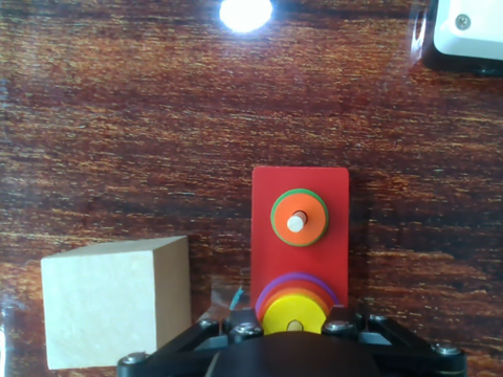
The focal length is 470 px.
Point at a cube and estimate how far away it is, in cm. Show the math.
Pixel: (116, 283)
Edge pixels: (44, 307), (190, 298)
Size in pixels = √((190 - 44)² + (307 - 298)²) = 146 px
Actual size ≈ 8.0 cm
Depth = focal length · actual size / size in pixels = 470 · 8.0 / 146 = 25.8 cm
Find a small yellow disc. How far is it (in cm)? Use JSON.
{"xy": [293, 307], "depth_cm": 26.0}
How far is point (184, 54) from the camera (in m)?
0.302
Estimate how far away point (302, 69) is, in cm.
29.9
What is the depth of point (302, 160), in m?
0.299
